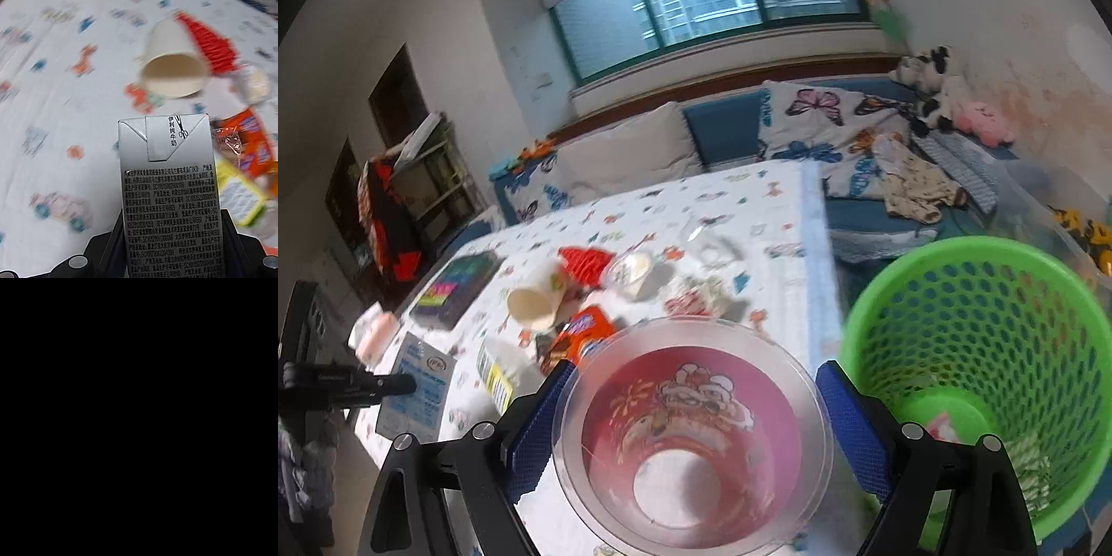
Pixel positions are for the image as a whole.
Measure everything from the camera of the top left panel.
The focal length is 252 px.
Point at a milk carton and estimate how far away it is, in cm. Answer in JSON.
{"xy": [171, 222], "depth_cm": 9.8}
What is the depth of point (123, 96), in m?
0.27
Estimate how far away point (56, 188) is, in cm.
20.1
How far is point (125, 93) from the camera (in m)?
0.27
